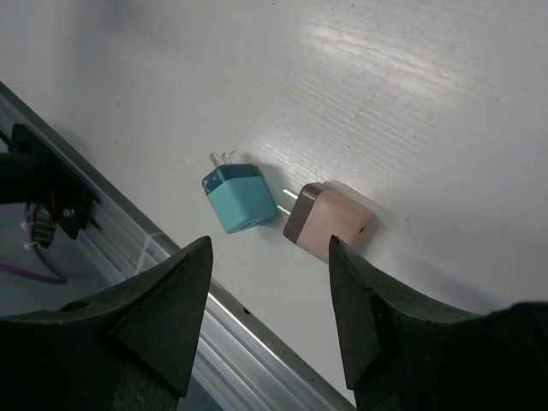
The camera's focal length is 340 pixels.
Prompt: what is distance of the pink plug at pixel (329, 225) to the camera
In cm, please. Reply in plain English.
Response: Measured from the camera, the pink plug at pixel (329, 225) is 20.7cm away.

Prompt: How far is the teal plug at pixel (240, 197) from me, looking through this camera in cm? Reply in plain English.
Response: The distance between the lens and the teal plug at pixel (240, 197) is 22.9cm.

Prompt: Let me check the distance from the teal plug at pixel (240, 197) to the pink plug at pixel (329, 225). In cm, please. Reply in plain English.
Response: The vector from the teal plug at pixel (240, 197) to the pink plug at pixel (329, 225) has a length of 6.4cm.

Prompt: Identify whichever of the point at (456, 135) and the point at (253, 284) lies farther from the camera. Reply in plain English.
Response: Comparing the point at (253, 284) and the point at (456, 135), the more distant object is the point at (253, 284).

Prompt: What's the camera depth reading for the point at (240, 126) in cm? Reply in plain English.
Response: From where the picture was taken, the point at (240, 126) is about 26.8cm away.

